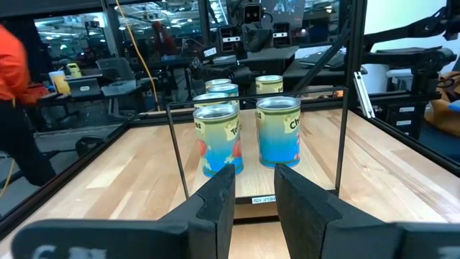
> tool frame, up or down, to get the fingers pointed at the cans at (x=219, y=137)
down
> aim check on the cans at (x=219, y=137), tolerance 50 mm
No
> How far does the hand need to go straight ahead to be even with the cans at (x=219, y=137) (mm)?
211
